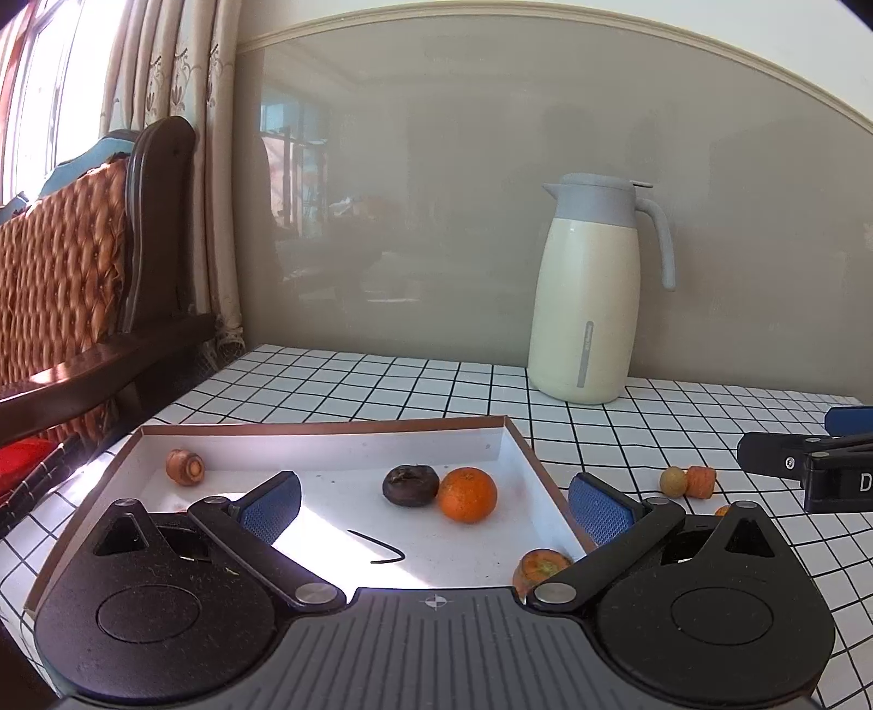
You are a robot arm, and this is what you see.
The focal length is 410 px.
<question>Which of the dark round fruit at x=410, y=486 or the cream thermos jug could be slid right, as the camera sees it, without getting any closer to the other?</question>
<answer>the cream thermos jug</answer>
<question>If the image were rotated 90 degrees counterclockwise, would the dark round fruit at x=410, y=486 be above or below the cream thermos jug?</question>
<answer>below</answer>
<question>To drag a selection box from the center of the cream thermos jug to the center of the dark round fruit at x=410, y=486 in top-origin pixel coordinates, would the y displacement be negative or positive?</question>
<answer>positive</answer>
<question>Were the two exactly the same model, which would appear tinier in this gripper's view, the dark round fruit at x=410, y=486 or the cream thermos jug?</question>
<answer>the cream thermos jug</answer>
